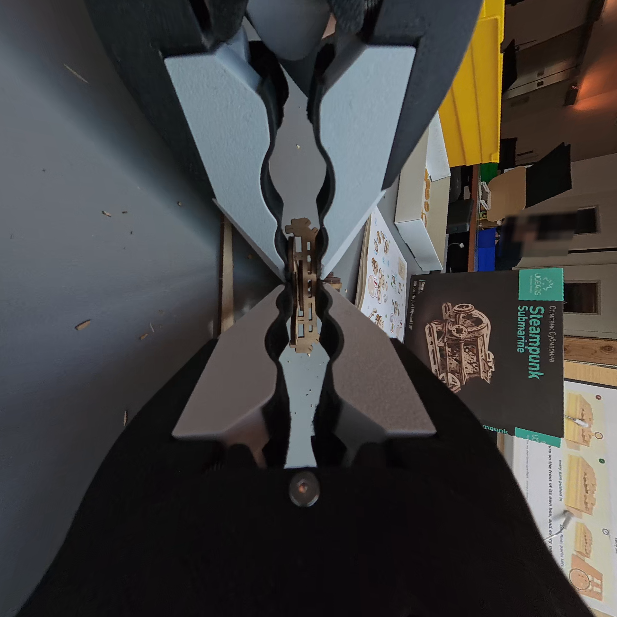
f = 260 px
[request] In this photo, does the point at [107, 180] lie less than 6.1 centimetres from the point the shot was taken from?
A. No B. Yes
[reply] A.
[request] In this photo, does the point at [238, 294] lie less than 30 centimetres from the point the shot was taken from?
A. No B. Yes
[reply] B.
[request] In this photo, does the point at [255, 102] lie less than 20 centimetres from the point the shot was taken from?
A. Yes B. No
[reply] A.
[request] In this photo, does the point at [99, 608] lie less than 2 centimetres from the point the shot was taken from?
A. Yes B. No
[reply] B.
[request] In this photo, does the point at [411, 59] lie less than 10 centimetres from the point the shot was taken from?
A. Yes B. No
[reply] A.
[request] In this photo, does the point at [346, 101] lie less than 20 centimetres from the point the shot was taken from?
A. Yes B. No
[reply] A.
